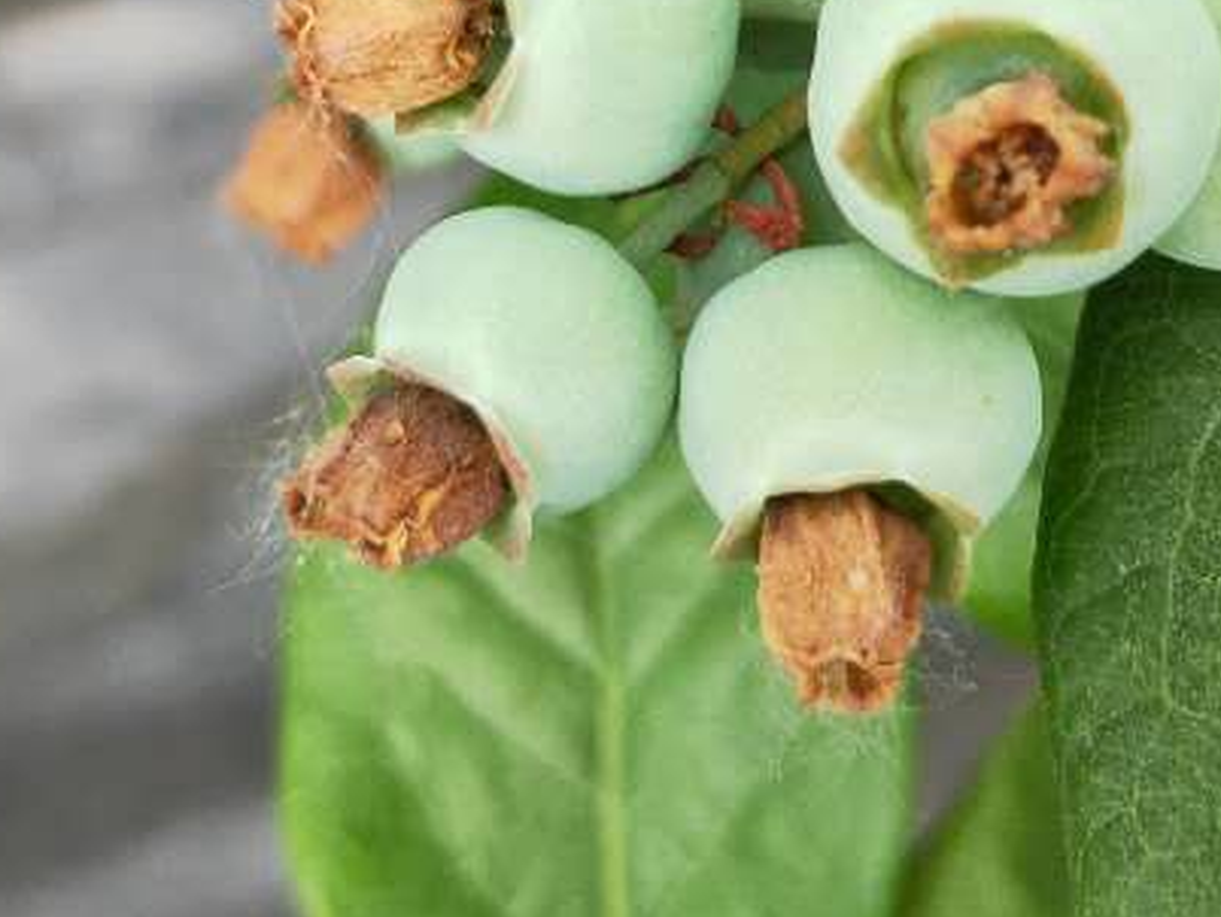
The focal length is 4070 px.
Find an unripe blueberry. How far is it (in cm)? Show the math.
Position in the image: (851, 453)
Endpoints: (848, 712), (855, 253)
Size in the image = √((855 − 848)² + (712 − 253)²) = 459 px
True size ≈ 1.3 cm
Distance from the camera = focal length × true size ÷ size in the image = 4070 × 1.3 ÷ 459 = 11.5 cm
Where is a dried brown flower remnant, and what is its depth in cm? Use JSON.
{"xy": [842, 596], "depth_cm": 11.8}
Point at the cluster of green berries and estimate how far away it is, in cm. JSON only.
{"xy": [909, 25], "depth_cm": 11.2}
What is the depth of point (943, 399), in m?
0.118
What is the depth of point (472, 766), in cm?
16.8
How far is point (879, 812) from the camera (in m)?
0.163
